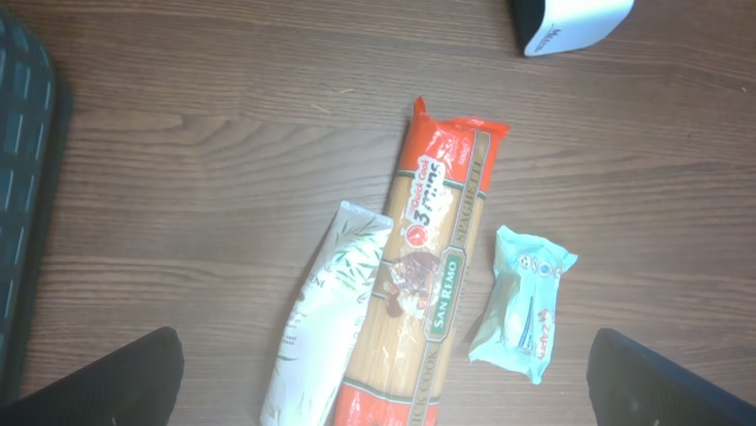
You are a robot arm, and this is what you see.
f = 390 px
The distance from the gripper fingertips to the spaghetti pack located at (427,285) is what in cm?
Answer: 22.7
